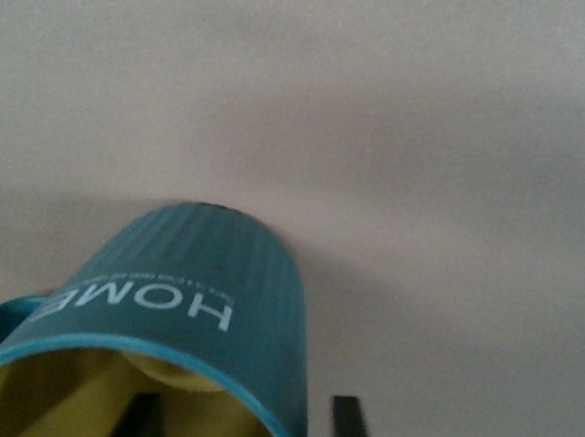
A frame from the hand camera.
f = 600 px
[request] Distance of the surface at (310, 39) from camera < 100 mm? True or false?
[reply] False.
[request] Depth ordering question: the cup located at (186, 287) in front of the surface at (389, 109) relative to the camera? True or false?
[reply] True.
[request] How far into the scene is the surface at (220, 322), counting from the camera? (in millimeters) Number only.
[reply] 129
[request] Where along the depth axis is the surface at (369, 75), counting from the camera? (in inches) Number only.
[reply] 7.2
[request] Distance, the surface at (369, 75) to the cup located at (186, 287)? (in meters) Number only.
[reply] 0.090
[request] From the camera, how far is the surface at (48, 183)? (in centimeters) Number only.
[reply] 19.8
